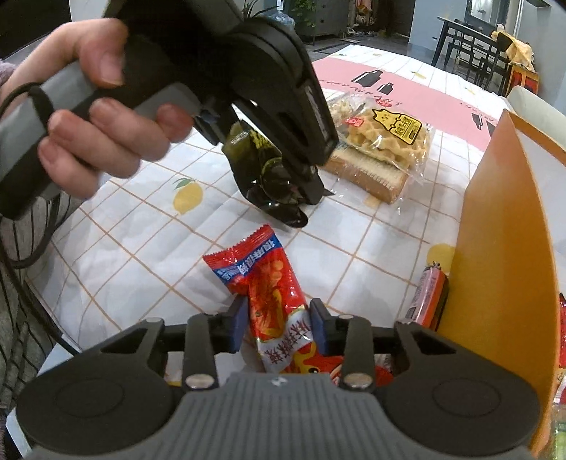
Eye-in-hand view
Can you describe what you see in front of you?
A black gripper is over a table with a white and pink covering, with wrapped snacks and a yellow-sided box on it, while a person's hand holds a dark device at the upper left.

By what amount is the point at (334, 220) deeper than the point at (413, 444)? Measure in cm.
19.2 centimeters.

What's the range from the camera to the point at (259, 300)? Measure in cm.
13.0 centimeters.

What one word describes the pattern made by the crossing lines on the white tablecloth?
Grid

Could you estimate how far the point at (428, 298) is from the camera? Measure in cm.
16.0 centimeters.

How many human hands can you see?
You can see one human hand.

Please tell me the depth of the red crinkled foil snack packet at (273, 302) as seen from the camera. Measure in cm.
12.8 centimeters.

